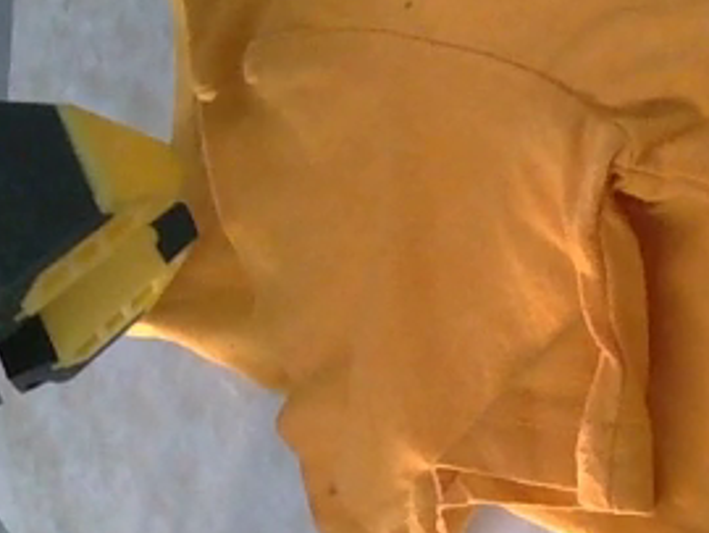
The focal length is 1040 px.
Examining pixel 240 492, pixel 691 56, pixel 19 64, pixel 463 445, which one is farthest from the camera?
pixel 19 64

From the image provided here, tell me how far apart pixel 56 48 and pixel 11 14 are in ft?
0.347

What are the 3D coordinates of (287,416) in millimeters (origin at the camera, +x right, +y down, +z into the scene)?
(-21, 48, 336)

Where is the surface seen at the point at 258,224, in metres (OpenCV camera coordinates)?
(-0.030, -0.013, 0.344)

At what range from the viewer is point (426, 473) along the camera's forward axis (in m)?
0.279

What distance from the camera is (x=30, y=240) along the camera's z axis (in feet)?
0.937

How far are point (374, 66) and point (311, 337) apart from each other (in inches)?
3.34

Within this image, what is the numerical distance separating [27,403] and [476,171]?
380 mm

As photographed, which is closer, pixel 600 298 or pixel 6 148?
pixel 600 298

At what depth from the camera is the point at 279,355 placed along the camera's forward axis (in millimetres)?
343

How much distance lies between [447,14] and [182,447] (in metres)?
0.226

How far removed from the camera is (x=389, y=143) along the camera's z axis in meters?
0.301

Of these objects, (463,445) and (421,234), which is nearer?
(463,445)

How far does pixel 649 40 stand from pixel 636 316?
0.206ft

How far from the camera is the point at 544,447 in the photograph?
9.32 inches

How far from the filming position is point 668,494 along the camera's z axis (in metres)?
0.223

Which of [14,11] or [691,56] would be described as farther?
[14,11]

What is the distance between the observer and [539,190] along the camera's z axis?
0.250 meters

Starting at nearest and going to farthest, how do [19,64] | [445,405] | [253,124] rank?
[445,405], [253,124], [19,64]

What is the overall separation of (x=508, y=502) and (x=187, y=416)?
8.33 inches

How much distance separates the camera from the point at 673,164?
0.214 metres

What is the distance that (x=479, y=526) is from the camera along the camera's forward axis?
28.4 cm

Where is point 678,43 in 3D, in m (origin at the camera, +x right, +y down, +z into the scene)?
(0.071, -0.049, 0.224)
